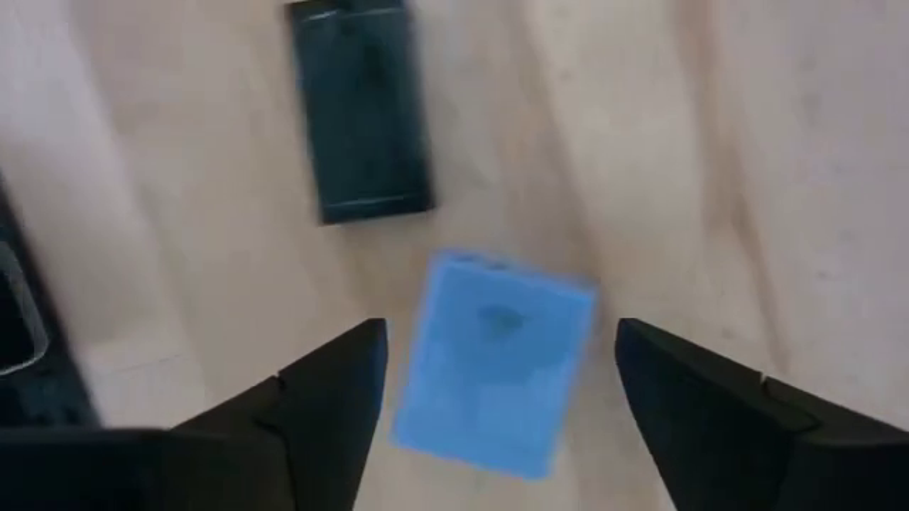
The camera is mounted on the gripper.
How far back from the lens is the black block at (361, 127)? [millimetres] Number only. 119
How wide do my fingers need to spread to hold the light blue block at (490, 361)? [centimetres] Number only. 4
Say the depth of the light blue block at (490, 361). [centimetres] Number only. 11
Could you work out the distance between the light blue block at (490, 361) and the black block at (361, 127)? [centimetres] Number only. 7
